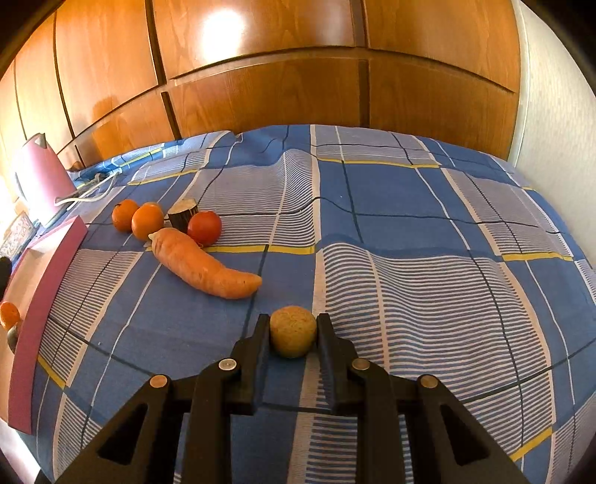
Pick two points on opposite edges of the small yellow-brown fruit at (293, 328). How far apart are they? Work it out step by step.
True span ≈ 2.7 cm
Opposite edges: (293, 305), (293, 358)
Span in pixels = 358 - 305 = 53 px
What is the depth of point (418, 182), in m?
0.22
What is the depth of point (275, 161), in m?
0.27
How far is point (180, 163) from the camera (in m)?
0.31
